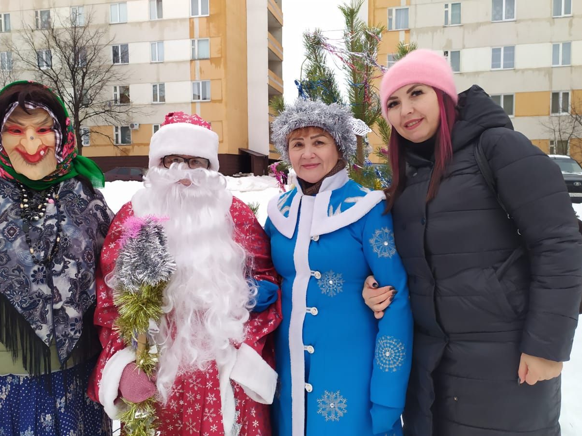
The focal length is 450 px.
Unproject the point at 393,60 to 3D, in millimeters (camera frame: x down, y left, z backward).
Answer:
(-1175, -752, -3410)

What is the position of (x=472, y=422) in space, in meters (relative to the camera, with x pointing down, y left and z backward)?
(0.84, -0.74, -1.91)

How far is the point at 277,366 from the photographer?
2.27 m

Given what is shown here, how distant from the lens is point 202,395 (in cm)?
200

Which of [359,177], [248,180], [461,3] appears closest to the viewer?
[359,177]

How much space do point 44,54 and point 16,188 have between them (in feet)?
88.9

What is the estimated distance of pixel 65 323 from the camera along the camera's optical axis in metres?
1.91

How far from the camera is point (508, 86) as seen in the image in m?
23.6

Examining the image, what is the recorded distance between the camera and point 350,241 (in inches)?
83.9

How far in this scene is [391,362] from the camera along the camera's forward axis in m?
1.99

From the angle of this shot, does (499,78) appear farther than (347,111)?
Yes

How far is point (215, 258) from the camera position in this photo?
2.12 metres

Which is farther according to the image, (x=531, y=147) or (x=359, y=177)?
(x=359, y=177)

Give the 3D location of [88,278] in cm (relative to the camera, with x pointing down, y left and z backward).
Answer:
(28, 94, -201)

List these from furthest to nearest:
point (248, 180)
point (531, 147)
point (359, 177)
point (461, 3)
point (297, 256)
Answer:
point (461, 3) > point (248, 180) > point (359, 177) > point (297, 256) > point (531, 147)

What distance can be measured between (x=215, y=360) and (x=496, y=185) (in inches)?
55.4

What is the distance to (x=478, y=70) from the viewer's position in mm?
23644

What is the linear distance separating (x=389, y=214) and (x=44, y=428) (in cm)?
183

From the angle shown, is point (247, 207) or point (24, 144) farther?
point (247, 207)

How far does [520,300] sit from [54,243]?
196cm

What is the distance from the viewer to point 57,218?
77.5 inches

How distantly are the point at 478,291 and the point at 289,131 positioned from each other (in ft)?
3.69

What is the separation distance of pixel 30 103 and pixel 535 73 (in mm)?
26051
